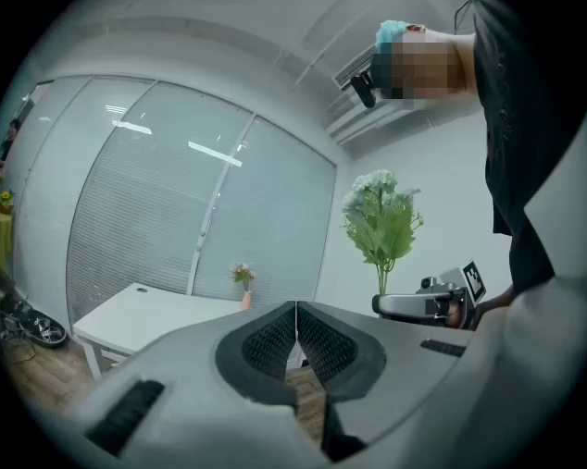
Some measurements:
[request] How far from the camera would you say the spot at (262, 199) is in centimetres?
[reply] 110.5 centimetres.
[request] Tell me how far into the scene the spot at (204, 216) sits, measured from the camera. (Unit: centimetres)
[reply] 86.8 centimetres.
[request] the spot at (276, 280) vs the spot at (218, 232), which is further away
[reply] The spot at (276, 280).
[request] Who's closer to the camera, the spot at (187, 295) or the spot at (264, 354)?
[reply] The spot at (264, 354).
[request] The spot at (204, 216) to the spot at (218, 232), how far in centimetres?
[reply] 14.6 centimetres.
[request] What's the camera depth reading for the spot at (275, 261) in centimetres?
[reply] 113.5 centimetres.
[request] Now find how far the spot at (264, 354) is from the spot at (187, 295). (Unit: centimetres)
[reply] 102.5 centimetres.
